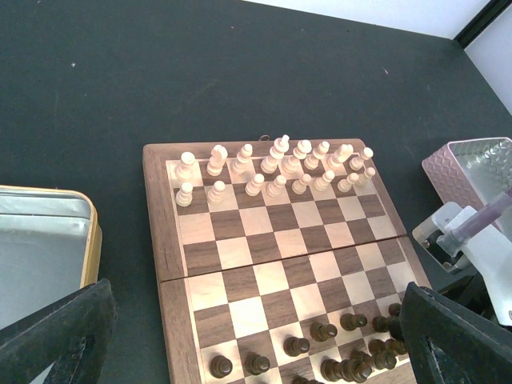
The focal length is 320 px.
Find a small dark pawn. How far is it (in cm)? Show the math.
Location: (350, 322)
Opposite edges: (340, 322), (366, 322)
Size in the image = 366 - 340 = 26 px
Physical size: about 2.4 cm
Depth = focal length * physical size / size in the image = 320 * 2.4 / 26 = 29.5 cm
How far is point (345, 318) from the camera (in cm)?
29.8
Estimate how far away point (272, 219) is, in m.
0.328
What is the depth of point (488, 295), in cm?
22.4
